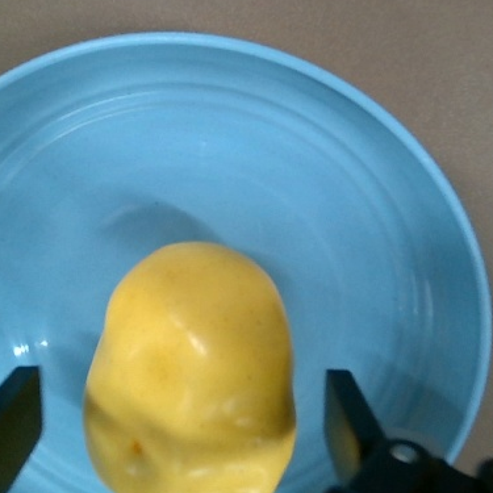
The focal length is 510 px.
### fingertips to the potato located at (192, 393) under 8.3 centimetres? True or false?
true

